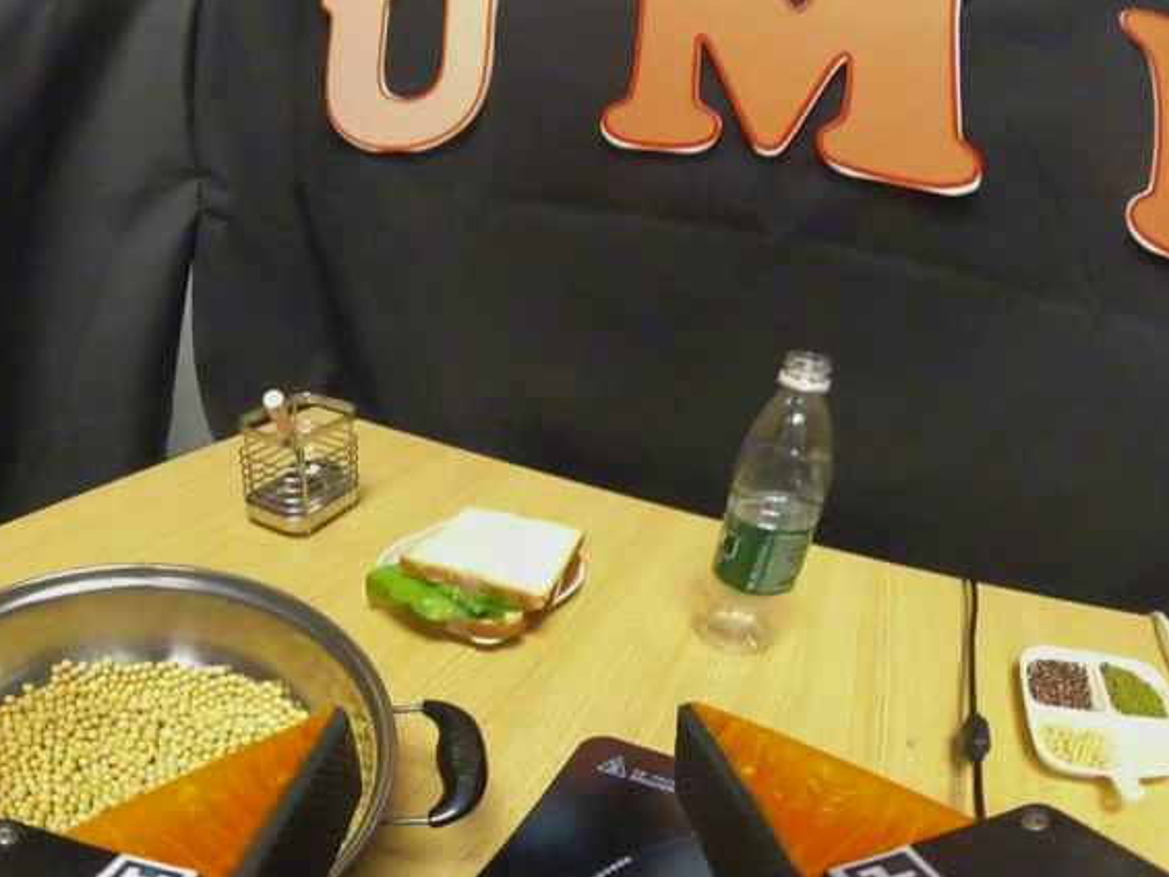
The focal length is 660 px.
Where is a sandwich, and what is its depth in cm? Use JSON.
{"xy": [476, 576], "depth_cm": 43.2}
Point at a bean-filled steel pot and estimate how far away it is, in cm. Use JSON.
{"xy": [127, 613], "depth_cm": 32.0}
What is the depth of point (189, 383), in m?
0.889
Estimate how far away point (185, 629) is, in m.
0.332
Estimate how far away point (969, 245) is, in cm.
46.2
